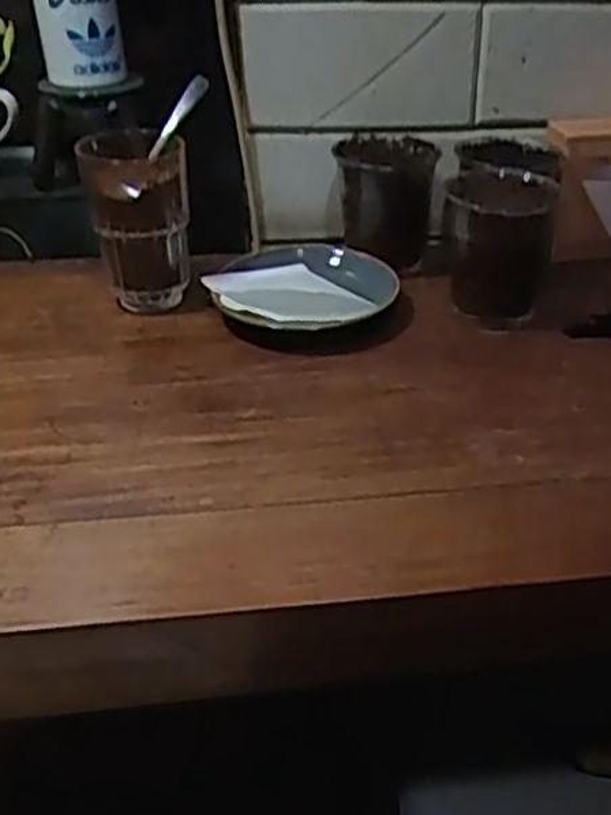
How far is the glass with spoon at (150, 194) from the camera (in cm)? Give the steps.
Edges: (193, 77), (171, 311)
True size parallel to the image plane ~ 18.4 cm
Apparent size = sqrt((193 - 171)**2 + (311 - 77)**2) = 235 px
Focal length ~ 870 px
Depth = focal length * true size / apparent size = 870 * 18.4 / 235 = 68.1 cm
